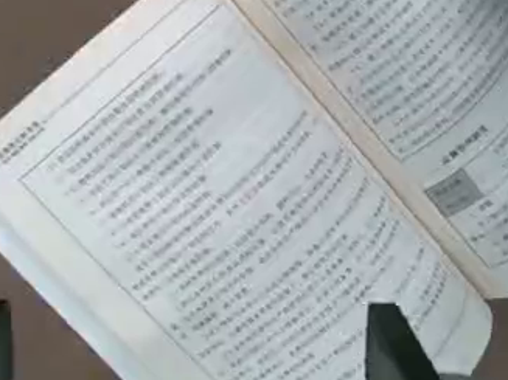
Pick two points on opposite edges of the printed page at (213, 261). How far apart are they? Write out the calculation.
Physical size ≈ 16.2 cm
Edge pixels: (103, 356), (351, 145)
Size in pixels = √((351 − 103)² + (356 − 145)²) = 326 px
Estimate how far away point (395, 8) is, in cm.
27.8
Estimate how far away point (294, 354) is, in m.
0.281
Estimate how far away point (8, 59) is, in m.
0.285
